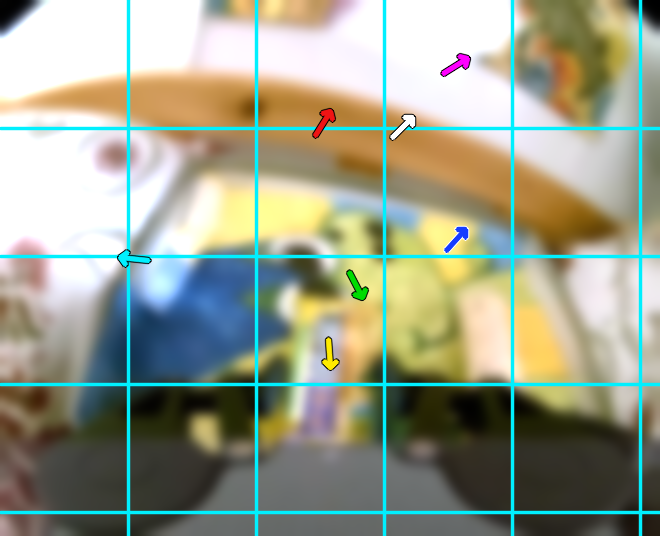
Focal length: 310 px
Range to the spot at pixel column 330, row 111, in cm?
22.7 cm.
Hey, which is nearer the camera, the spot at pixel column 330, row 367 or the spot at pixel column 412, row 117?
The spot at pixel column 330, row 367.
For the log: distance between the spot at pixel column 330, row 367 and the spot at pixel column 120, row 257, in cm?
13.6 cm.
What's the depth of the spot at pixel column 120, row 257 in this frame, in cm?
14.6 cm.
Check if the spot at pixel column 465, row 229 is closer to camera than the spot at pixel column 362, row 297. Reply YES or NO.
NO.
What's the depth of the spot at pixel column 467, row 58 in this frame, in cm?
23.9 cm.
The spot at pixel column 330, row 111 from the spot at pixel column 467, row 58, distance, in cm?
18.0 cm.
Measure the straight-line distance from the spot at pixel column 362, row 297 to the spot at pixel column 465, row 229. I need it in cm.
14.7 cm.
